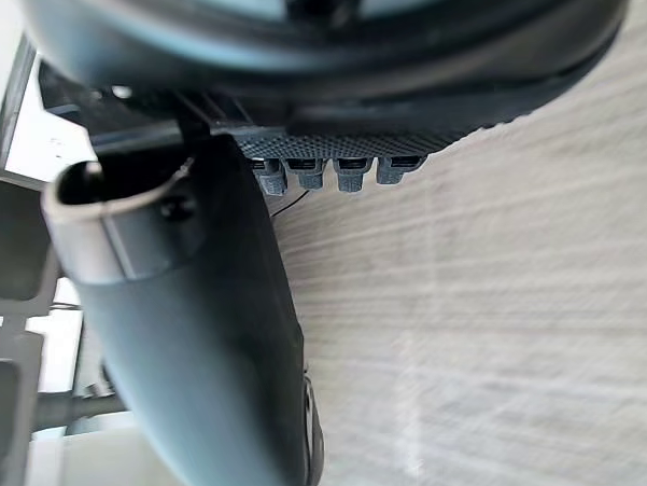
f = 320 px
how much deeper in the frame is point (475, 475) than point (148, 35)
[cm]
54.5 centimetres
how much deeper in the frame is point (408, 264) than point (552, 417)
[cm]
25.3 centimetres
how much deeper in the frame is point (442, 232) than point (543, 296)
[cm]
16.2 centimetres
